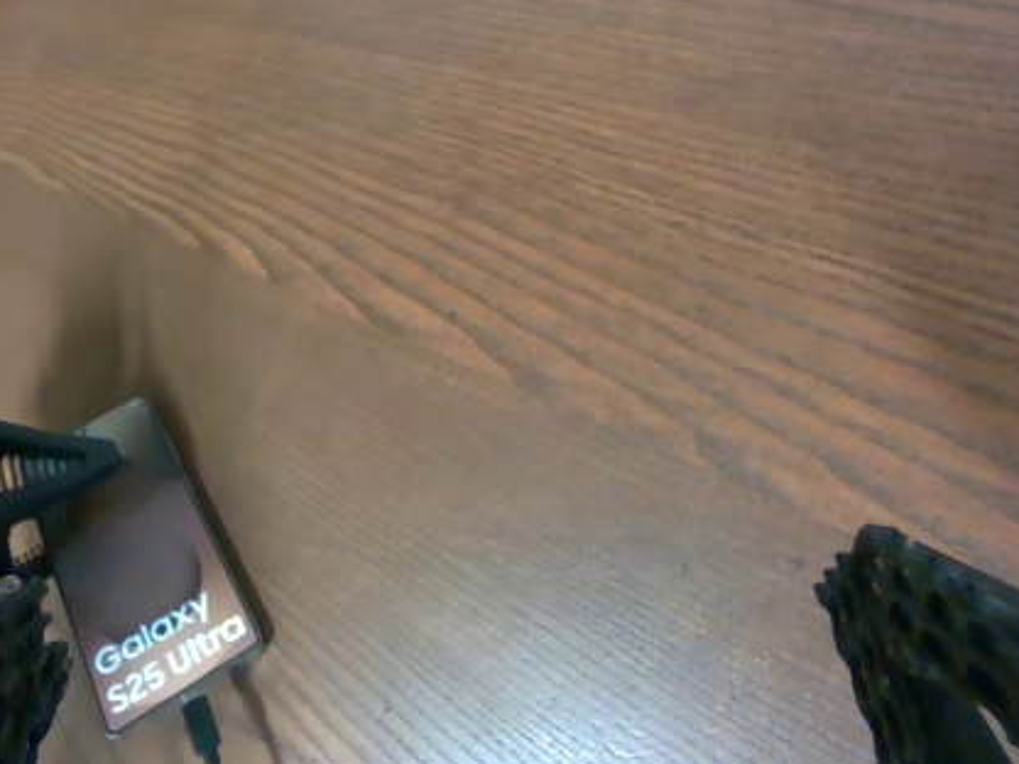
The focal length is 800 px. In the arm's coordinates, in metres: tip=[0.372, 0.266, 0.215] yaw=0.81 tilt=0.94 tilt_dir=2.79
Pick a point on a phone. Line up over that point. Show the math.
Phone: at (165, 628)
Spot straight below the gripper: (720, 663)
Error right in the picture ≈ -0.249 m
Error up in the picture ≈ 0.016 m
Picture right, in the arm's axes = (cos(yaw), sin(yaw)) = (cos(0.81), sin(0.81)) = (0.689, 0.724)
Picture up, in the arm's axes = (-sin(yaw), cos(yaw)) = (-0.724, 0.689)
Move = error right × picture right + error up × picture up = -0.249 × (0.689, 0.724) + 0.016 × (-0.724, 0.689) = (-0.183, -0.169) m
Goal = tip + move = (0.372, 0.266) + (-0.183, -0.169) = (0.189, 0.097) m
Distance to move = √((-0.183)² + (-0.169)²) = 0.249 m
Already lined up (within 0.02 m)? 0.249 ≥ 0.02, so no
